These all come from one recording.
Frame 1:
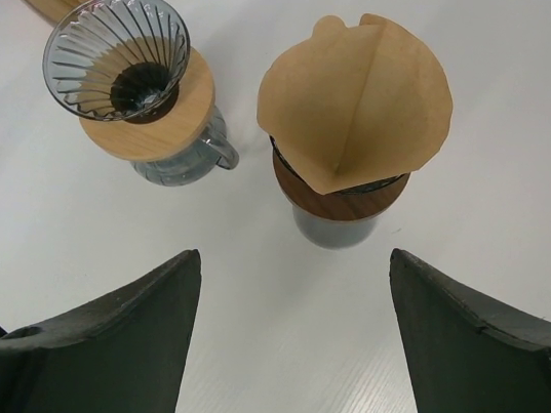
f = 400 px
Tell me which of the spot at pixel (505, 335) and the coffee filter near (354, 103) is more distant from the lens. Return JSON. {"value": "coffee filter near (354, 103)"}
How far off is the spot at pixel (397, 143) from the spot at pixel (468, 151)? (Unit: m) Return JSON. {"value_m": 0.223}
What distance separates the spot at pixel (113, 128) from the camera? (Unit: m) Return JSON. {"value_m": 0.349}
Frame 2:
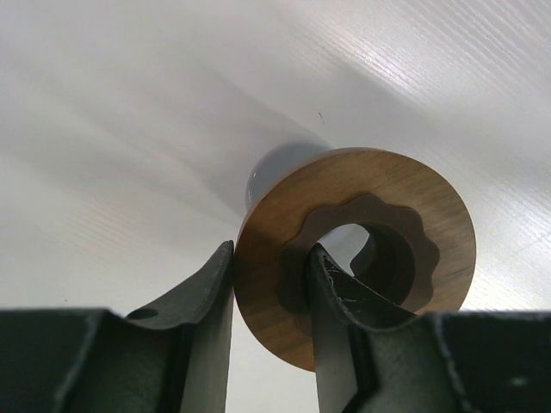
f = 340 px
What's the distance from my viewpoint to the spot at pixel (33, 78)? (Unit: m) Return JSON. {"value_m": 0.232}
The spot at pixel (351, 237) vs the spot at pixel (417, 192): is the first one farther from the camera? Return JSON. {"value": true}
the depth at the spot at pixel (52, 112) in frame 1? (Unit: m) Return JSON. {"value_m": 0.481}
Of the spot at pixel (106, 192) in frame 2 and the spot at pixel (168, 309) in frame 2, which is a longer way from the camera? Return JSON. {"value": "spot at pixel (106, 192) in frame 2"}
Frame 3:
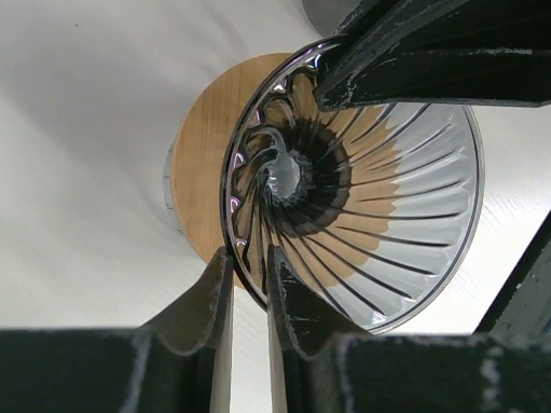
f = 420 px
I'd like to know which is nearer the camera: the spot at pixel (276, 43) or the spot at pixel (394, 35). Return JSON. {"value": "spot at pixel (394, 35)"}
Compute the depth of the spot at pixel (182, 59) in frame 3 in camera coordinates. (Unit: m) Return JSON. {"value_m": 0.288}
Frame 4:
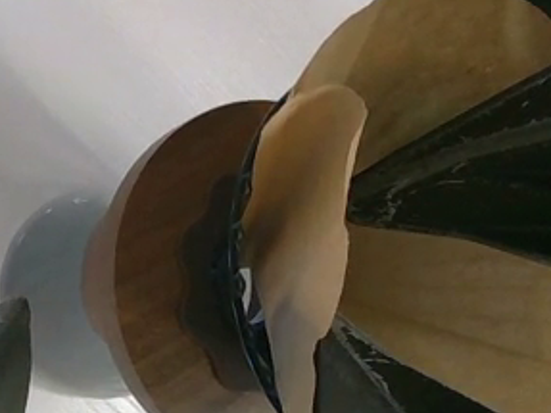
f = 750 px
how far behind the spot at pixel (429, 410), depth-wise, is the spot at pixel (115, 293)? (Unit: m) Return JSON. {"value_m": 0.088}
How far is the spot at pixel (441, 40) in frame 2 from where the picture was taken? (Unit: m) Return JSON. {"value_m": 0.250}
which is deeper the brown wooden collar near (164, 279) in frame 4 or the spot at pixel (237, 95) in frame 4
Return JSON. {"value": "spot at pixel (237, 95) in frame 4"}
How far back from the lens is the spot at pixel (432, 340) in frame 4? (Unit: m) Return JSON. {"value_m": 0.187}
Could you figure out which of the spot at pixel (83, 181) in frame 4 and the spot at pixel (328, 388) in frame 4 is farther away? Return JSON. {"value": "spot at pixel (83, 181) in frame 4"}
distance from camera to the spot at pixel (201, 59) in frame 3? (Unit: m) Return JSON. {"value_m": 0.294}
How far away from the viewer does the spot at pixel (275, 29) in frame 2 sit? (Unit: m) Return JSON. {"value_m": 0.238}
